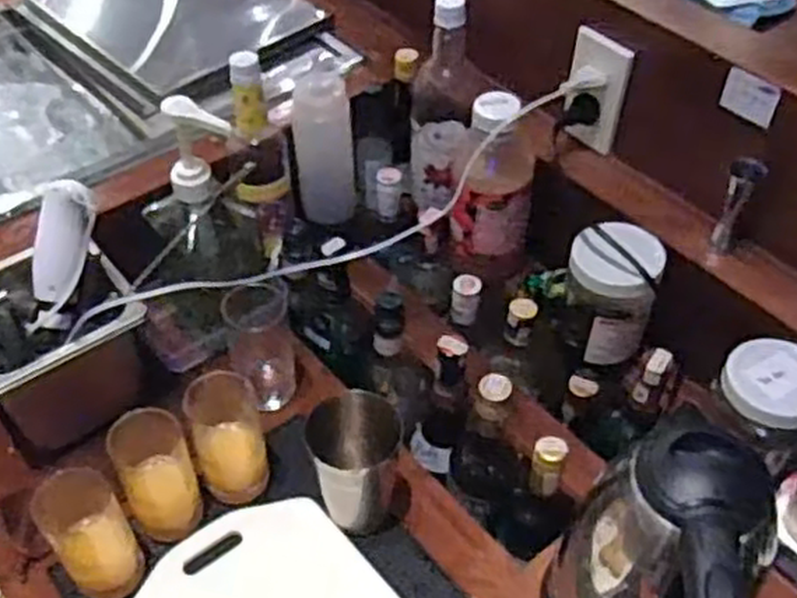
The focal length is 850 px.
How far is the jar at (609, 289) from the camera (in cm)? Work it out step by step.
Edges: (630, 223), (587, 368)
Physical size ≈ 15.5 cm
Apparent size = √((630 − 587)² + (368 − 223)²) = 151 px
Depth = focal length × physical size / apparent size = 850 × 15.5 / 151 = 87.3 cm
